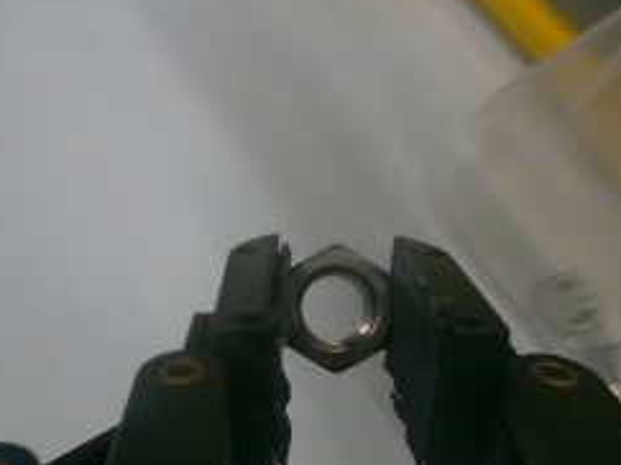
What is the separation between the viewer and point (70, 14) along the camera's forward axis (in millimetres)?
259

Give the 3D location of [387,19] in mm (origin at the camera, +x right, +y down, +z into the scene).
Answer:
(36, -101, 270)

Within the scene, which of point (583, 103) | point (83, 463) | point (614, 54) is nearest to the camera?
point (83, 463)

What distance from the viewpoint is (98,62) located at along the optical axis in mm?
252

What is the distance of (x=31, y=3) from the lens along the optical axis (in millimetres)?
260

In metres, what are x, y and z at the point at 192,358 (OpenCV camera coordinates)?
(-0.016, 0.017, 0.073)

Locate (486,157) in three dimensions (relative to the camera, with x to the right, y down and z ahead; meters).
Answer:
(0.076, -0.033, 0.248)

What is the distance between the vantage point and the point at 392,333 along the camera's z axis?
0.088 metres

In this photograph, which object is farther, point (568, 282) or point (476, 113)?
point (476, 113)

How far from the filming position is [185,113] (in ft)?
0.806

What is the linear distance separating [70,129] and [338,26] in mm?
132

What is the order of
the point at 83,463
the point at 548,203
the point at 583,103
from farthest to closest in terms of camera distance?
1. the point at 548,203
2. the point at 583,103
3. the point at 83,463

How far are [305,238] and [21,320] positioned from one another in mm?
117

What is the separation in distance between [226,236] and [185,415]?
0.554 ft

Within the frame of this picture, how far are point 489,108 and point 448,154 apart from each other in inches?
1.23

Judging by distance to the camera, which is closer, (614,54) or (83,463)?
(83,463)

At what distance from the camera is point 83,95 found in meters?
0.245

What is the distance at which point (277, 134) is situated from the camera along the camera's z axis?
0.804 feet

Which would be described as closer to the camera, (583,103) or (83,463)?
(83,463)

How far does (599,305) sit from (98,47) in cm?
24.4

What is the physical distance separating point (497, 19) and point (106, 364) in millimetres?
232

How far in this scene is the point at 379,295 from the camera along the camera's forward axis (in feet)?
0.281

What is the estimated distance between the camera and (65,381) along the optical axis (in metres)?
0.204
